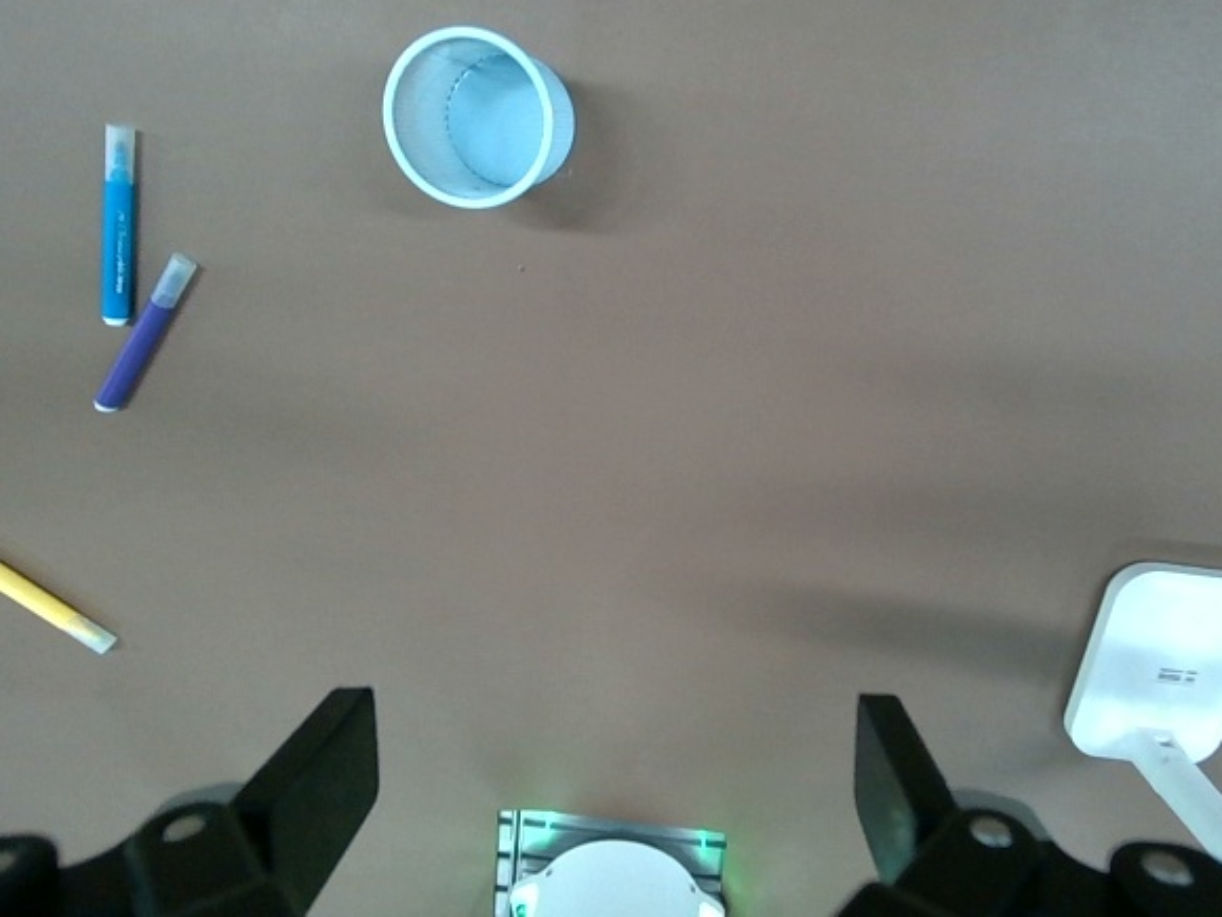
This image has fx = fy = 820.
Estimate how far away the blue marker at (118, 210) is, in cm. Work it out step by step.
Real size ≈ 13.3 cm
Opposite edges: (117, 325), (120, 125)
Apparent size = √((120 - 117)² + (325 - 125)²) = 200 px
Depth = focal length × real size / apparent size = 820 × 13.3 / 200 = 54.5 cm
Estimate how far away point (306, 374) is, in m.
0.575
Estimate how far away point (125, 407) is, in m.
0.587
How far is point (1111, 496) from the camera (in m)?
0.587
